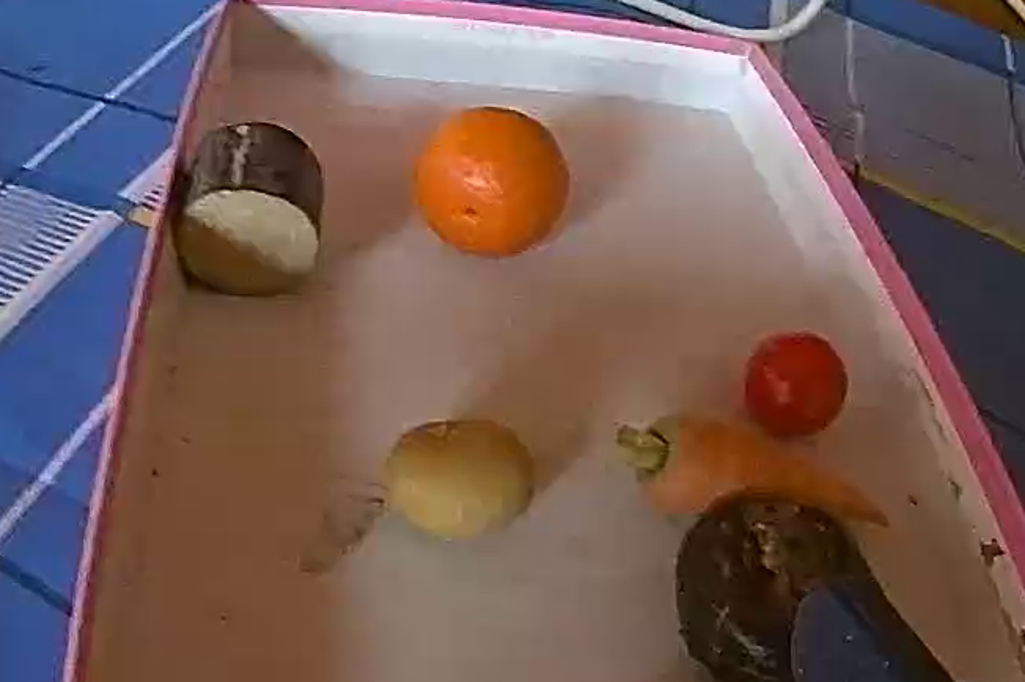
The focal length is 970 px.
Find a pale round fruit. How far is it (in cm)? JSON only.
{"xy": [453, 476], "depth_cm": 18.0}
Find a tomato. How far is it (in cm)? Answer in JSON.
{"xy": [793, 377], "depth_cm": 20.8}
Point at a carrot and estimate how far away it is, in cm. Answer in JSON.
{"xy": [689, 462], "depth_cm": 19.0}
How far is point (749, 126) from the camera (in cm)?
30.9
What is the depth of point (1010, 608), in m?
0.17
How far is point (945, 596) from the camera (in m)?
0.18
